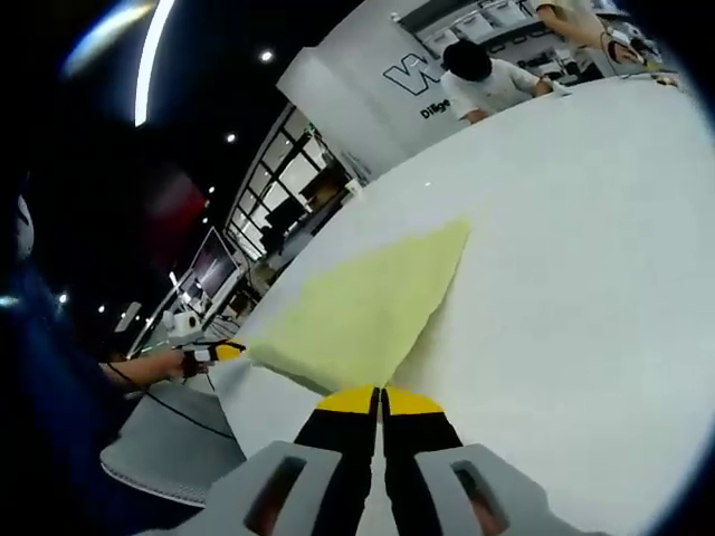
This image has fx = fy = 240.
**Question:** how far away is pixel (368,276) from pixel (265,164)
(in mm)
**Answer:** 4796

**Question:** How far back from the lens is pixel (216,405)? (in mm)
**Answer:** 372

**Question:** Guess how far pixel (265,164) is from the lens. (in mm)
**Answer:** 3983

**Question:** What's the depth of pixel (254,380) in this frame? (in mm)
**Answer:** 357

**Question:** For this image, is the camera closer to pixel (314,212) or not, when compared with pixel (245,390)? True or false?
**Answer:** False

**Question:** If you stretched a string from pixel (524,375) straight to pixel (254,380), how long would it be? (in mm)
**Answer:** 405

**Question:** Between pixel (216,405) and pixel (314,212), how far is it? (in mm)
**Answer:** 2463

